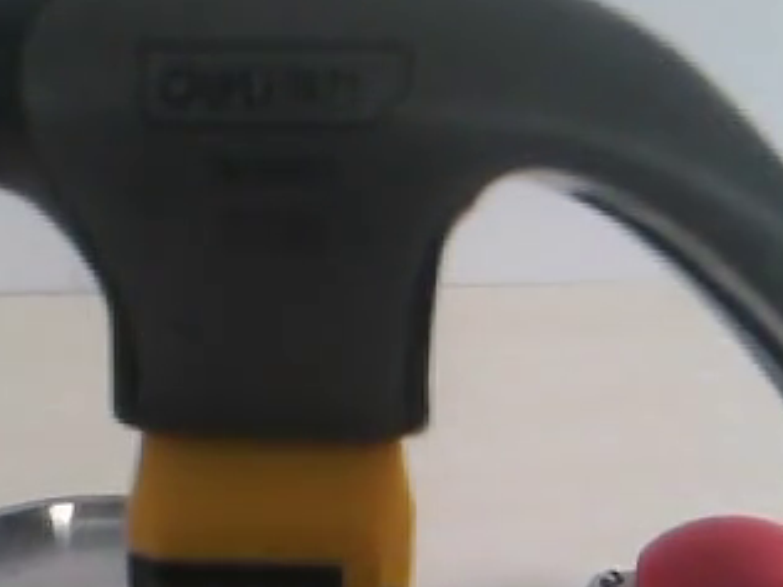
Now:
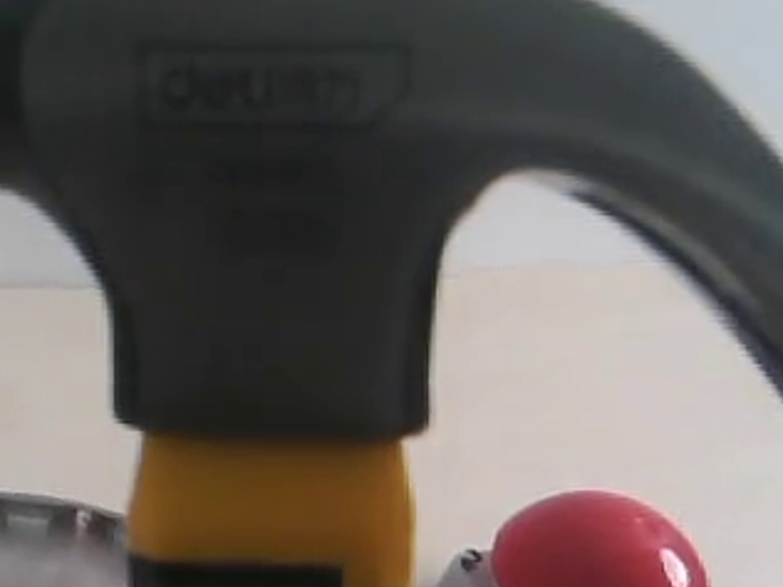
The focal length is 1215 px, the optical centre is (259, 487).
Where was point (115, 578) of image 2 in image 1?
hidden
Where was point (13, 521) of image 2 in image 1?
hidden
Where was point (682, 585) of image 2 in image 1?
out of view
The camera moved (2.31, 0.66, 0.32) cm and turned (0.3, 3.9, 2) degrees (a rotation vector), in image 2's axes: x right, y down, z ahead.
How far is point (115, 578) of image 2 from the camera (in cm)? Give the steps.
Same point in image 1: hidden, so can't triangulate
Estimated depth ≈ 47.2 cm
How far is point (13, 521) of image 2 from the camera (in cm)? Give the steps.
Same point in image 1: hidden, so can't triangulate
Estimated depth ≈ 46.8 cm
